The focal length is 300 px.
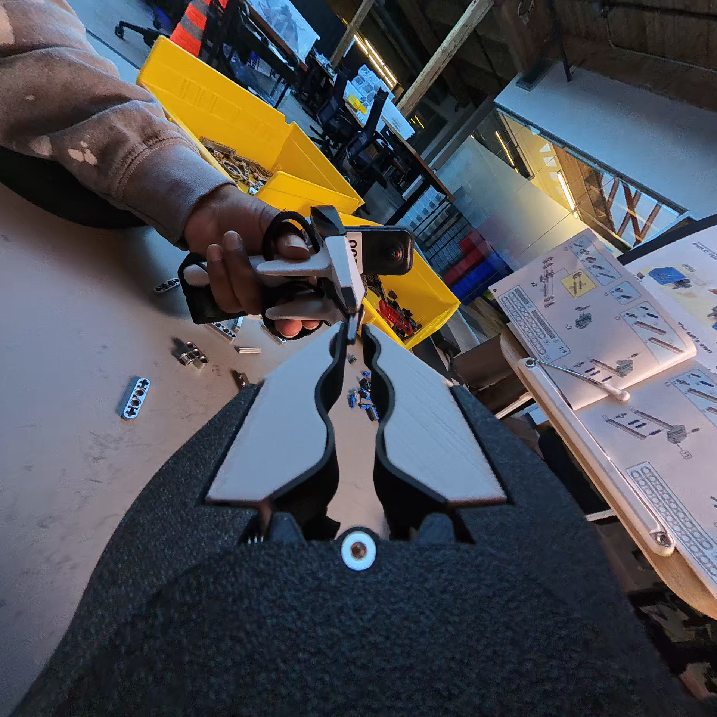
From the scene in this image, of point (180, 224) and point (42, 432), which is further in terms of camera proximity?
point (180, 224)

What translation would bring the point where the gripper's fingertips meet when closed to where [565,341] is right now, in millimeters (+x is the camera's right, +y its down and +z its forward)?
(239, -6, 194)

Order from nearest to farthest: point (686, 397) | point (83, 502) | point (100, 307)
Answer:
point (83, 502) < point (100, 307) < point (686, 397)

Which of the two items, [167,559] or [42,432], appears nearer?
[167,559]

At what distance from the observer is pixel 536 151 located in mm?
4672

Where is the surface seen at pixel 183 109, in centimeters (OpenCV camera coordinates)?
(-24.5, -34.8, 42.0)

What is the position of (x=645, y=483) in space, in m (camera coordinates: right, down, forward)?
(0.273, 0.119, 0.287)

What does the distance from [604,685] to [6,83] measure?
400 mm

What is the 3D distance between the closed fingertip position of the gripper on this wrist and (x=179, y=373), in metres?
0.159

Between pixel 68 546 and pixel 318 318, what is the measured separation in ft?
0.548

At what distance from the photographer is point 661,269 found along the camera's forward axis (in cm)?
35.8

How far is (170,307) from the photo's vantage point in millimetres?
261

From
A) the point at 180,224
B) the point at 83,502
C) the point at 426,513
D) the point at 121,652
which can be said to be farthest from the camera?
the point at 180,224

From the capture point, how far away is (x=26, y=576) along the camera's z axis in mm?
128

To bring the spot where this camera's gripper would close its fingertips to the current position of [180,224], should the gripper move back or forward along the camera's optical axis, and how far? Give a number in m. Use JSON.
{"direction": "forward", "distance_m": 0.093}

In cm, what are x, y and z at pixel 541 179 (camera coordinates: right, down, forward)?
(276.0, -270.4, 453.3)

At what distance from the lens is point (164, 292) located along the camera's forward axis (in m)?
0.266

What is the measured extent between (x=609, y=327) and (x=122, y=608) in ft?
1.407

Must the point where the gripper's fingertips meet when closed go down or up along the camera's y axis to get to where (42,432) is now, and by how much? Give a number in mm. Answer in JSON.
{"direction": "down", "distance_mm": 53}

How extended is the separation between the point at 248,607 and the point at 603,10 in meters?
6.067

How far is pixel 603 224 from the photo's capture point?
155.72 inches

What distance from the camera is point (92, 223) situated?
25.3cm

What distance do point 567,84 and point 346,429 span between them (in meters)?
6.367

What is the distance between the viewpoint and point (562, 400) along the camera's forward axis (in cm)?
33.0

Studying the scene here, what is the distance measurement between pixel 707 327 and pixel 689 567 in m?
0.238

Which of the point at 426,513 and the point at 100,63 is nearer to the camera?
the point at 426,513

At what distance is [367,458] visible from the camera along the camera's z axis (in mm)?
316
